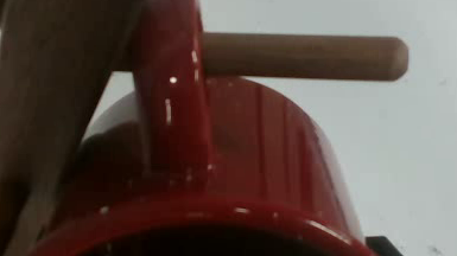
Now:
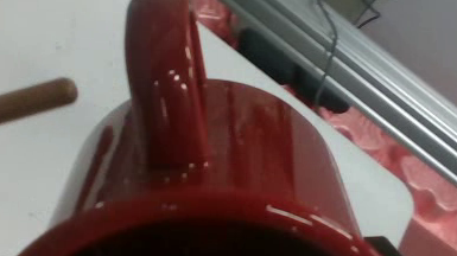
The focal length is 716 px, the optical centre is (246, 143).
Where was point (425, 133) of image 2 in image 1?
out of view
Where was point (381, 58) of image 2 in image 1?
out of view
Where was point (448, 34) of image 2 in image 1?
out of view
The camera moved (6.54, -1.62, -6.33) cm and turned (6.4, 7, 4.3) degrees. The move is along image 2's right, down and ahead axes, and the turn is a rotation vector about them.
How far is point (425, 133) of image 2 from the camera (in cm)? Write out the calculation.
Match in image 1: out of view, so can't triangulate
Estimated depth ≈ 90.9 cm
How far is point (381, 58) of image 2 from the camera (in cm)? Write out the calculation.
Match in image 1: out of view, so can't triangulate
Estimated depth ≈ 91.4 cm
